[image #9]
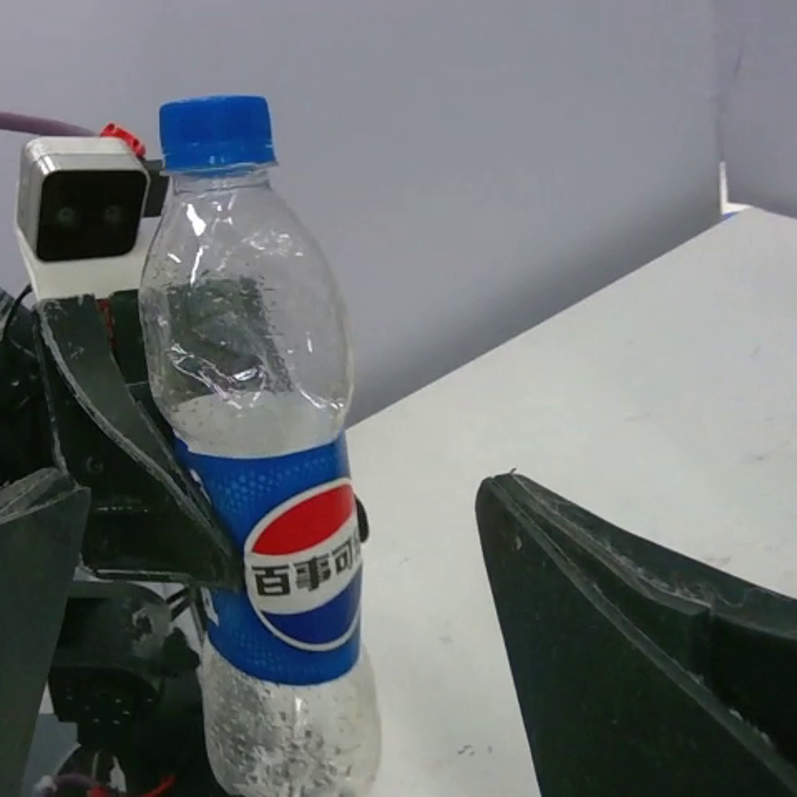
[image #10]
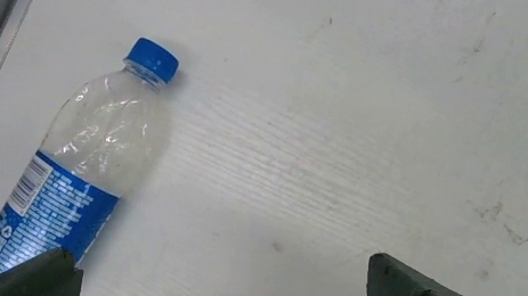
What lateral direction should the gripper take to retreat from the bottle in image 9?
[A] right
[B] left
A
